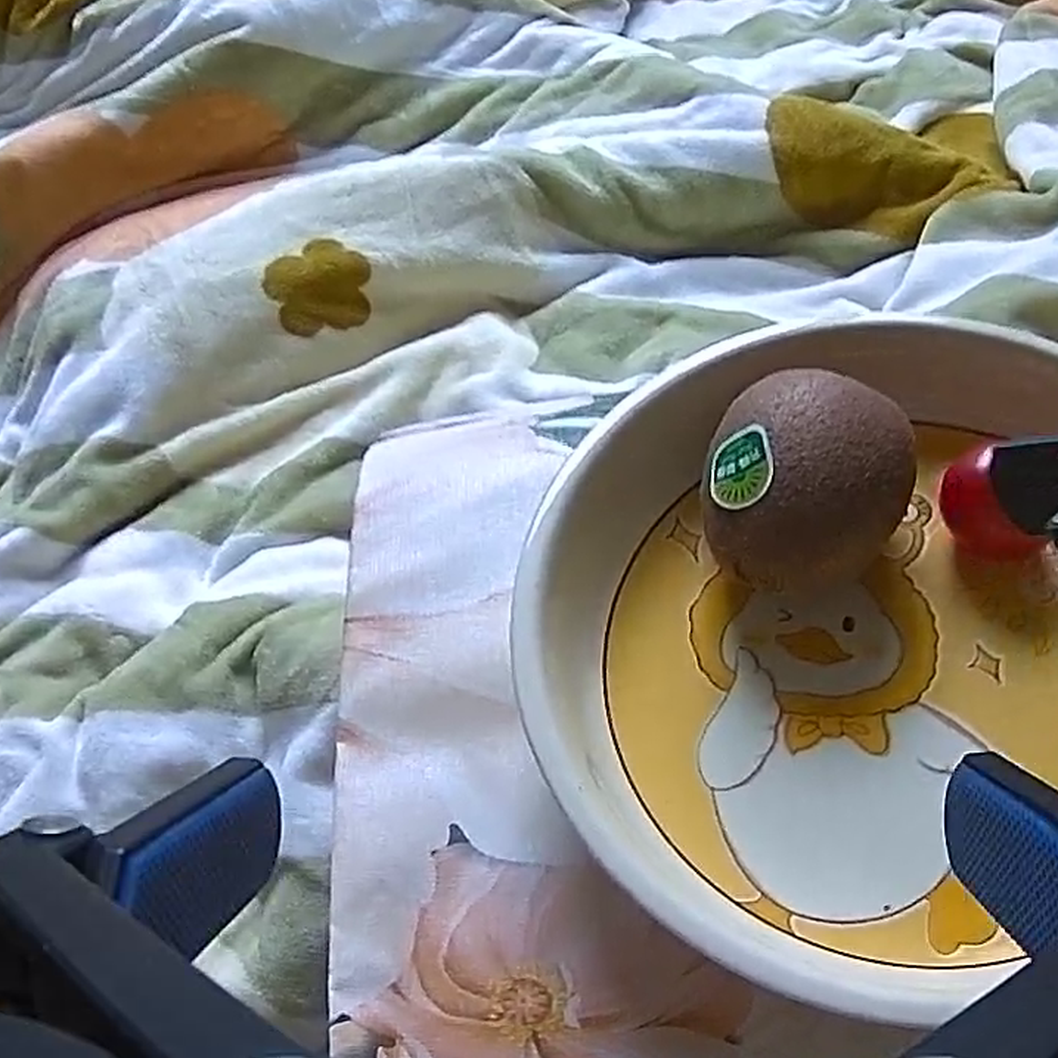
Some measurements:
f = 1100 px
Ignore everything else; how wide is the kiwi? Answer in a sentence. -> The true width of the kiwi is 0.052m.
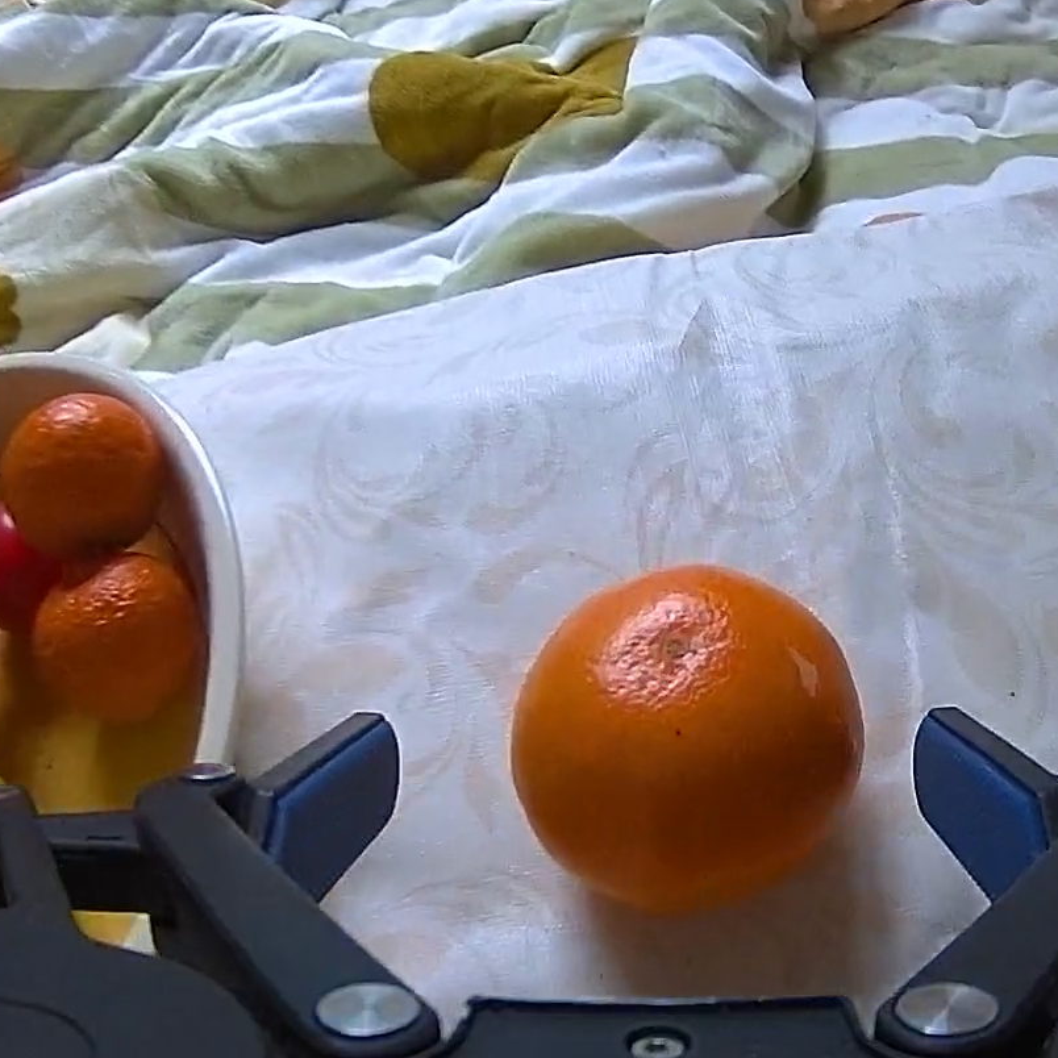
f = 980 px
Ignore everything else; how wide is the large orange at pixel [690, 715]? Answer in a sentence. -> The true width of the large orange at pixel [690, 715] is 0.053m.
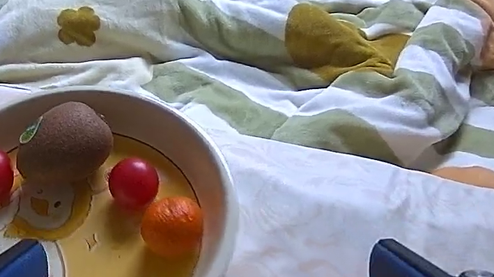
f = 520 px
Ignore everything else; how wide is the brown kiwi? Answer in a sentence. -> The true width of the brown kiwi is 0.060m.
